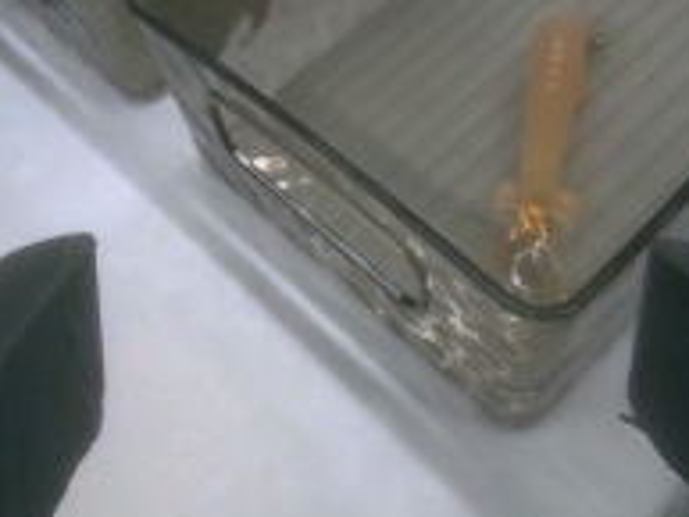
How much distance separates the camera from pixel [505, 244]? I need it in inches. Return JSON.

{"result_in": 9.8}

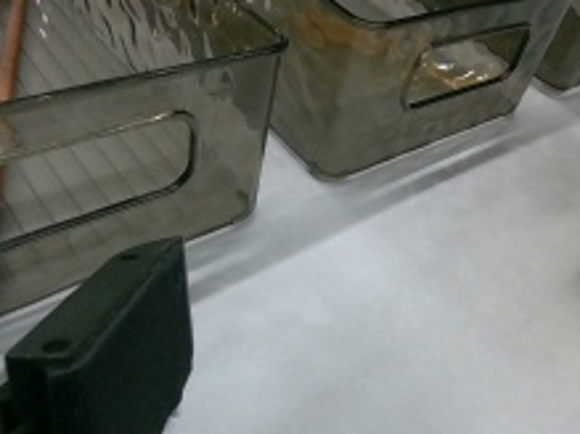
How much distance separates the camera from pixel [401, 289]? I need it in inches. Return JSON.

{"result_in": 8.6}

